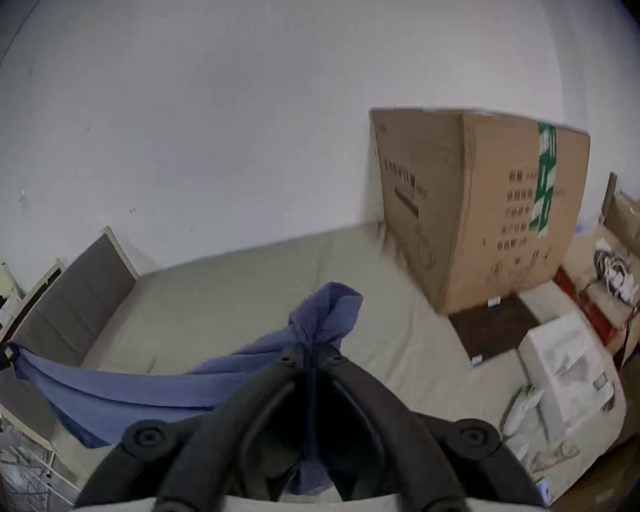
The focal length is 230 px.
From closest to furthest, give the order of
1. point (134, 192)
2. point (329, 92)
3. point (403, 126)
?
point (403, 126) < point (329, 92) < point (134, 192)

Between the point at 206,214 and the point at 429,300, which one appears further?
the point at 206,214

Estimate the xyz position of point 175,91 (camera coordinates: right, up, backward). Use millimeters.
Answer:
(-590, 689, -641)

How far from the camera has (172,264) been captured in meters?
1.12

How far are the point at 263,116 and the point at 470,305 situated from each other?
0.97 meters

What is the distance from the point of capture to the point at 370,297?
677mm

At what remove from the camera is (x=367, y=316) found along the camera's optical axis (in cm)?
62.3

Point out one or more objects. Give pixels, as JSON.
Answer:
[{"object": "shirt", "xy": [134, 389]}]

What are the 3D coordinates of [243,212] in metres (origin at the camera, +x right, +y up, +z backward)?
(-0.353, 0.202, -0.988)

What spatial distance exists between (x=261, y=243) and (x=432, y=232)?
0.79 metres

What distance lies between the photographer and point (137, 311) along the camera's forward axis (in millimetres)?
832

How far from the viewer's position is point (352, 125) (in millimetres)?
806

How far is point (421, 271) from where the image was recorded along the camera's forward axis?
26.18 inches

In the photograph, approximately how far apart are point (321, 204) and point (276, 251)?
11.75 inches

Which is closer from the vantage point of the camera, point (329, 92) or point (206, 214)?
point (329, 92)

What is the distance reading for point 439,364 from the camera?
1.480 ft

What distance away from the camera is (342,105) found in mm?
760

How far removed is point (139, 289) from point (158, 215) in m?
0.45
